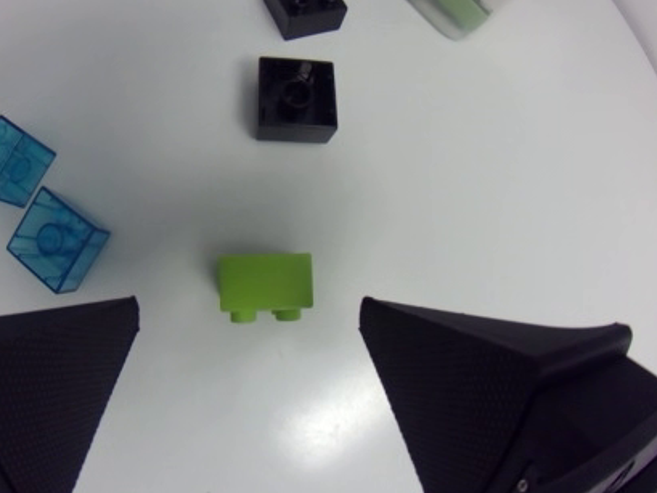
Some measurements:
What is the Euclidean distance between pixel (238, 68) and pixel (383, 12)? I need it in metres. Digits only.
0.093
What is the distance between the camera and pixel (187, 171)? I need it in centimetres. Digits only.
14.5
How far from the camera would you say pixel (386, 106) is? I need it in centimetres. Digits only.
17.0
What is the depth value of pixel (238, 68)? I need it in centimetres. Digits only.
15.3
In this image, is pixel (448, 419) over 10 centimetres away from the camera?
no
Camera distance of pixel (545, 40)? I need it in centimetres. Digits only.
21.3
